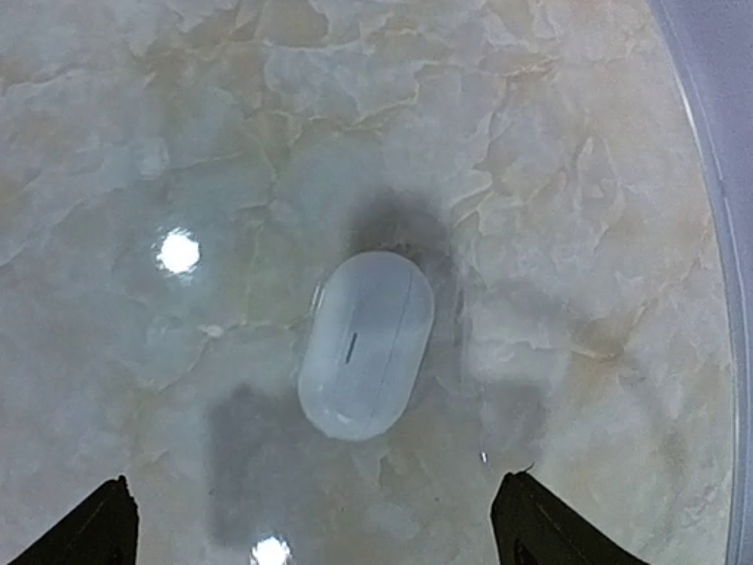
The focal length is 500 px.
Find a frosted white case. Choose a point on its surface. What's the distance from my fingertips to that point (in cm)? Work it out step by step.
Where the fingertips would meet: pixel (316, 509), depth ≈ 9.3 cm
Frosted white case: pixel (366, 344), depth ≈ 16.2 cm
Ahead = object depth - fingertip depth = 16.2 - 9.3 = 6.9 cm
Right of the fingertips ≈ 1.7 cm
Down from the fingertips ≈ -2.2 cm
Distance = √(ahead² + right² + down²) = √(6.9² + 1.7² + (-2.2)²) = 7.4 cm
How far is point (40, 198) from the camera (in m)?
0.177
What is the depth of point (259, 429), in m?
0.182
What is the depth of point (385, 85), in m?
0.187
